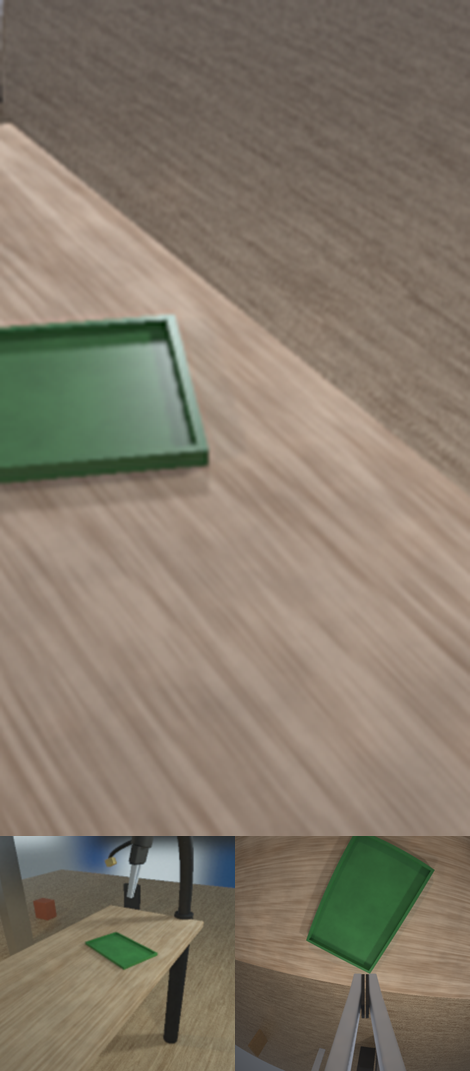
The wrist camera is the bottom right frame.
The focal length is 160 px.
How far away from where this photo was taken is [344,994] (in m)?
1.455

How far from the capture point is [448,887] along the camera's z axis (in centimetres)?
23.0

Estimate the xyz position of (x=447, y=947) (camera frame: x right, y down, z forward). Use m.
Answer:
(0.194, -0.012, 0.278)

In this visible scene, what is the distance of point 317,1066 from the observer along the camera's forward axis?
1769 millimetres

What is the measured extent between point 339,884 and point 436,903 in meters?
0.182

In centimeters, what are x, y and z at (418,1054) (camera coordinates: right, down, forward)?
(90.9, 144.0, 174.8)

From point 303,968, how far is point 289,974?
1.252 metres

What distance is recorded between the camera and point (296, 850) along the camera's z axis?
0.252 metres

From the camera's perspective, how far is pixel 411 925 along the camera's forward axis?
277 millimetres

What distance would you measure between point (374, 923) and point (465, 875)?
0.203 metres

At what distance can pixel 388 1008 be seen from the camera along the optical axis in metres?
1.436

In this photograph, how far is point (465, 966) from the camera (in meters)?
0.286

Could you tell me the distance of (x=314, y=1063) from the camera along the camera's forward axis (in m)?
1.799

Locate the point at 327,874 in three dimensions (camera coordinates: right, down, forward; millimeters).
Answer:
(-49, -148, 265)

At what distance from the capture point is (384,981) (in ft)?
1.118

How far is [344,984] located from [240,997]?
8.087ft
